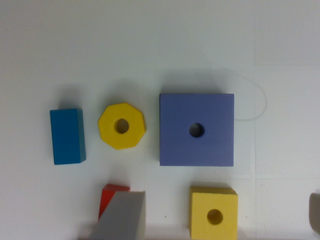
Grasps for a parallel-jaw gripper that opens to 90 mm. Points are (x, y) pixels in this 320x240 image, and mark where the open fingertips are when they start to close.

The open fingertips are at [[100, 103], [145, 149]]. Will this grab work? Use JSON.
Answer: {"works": true}

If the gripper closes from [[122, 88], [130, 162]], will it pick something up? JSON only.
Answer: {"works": true}

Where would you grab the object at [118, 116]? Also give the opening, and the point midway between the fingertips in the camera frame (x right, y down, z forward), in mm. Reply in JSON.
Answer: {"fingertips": [[115, 95], [132, 156]], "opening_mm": 74, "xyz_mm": [-43, 8, 355]}

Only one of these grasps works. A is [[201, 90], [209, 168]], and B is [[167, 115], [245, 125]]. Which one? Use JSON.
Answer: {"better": "A", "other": "finger_hits_object"}

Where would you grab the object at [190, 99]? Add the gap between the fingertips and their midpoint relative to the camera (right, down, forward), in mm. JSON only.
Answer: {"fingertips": [[156, 128], [234, 128]], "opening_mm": 90, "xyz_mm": [40, 11, 354]}

